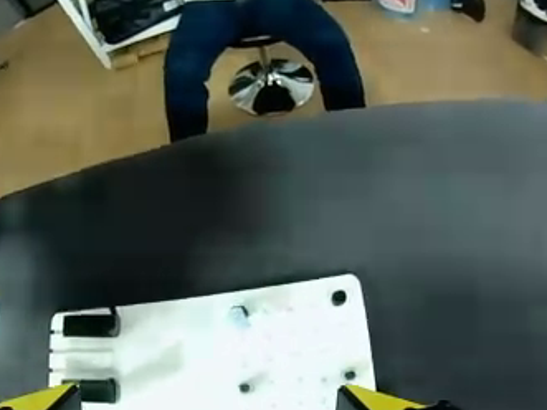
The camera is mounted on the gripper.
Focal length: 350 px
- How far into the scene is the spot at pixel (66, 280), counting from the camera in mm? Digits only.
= 320
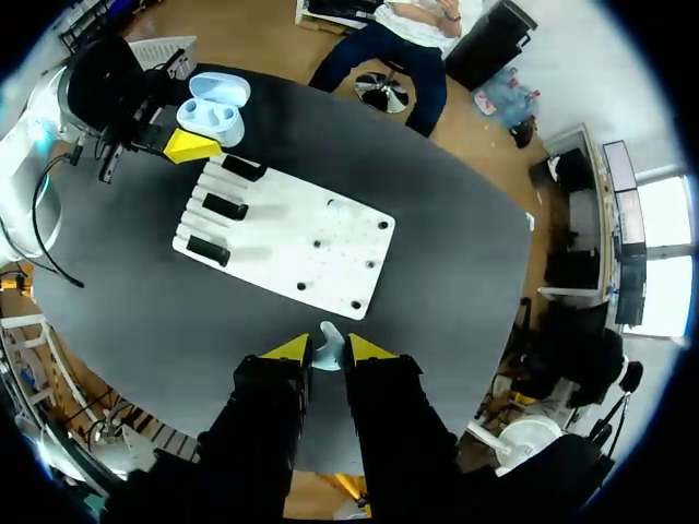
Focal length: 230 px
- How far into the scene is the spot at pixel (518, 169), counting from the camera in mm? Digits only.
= 1427
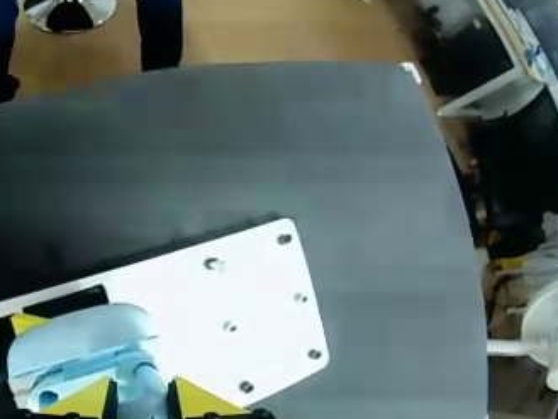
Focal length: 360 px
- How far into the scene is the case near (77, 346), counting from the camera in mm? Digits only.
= 83
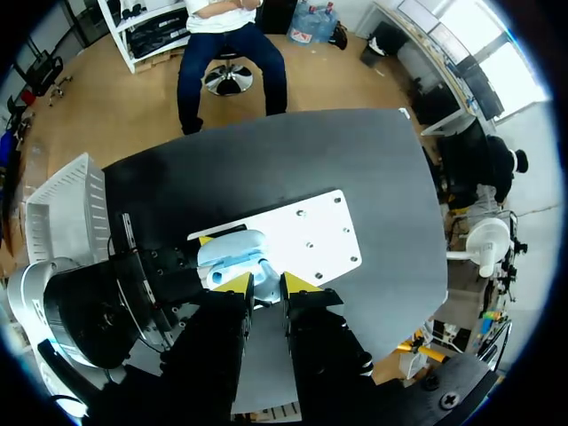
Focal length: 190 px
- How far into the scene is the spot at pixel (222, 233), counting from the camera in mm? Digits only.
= 286
